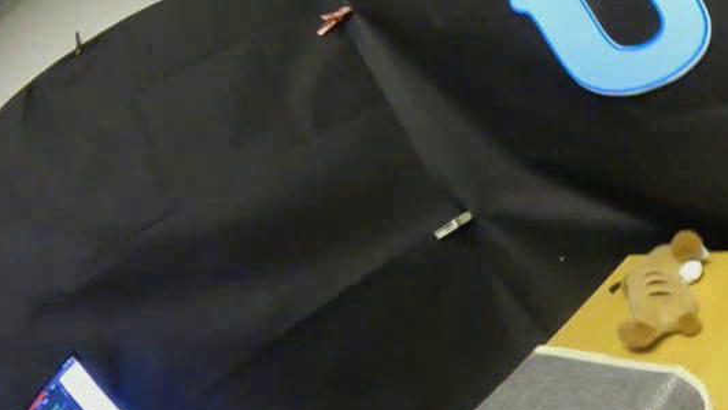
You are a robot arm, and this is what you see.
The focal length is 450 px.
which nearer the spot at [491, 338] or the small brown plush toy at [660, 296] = The small brown plush toy at [660, 296].
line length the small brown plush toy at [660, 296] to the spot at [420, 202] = 703 millimetres.
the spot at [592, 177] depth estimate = 820 millimetres.
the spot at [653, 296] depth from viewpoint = 505 millimetres.
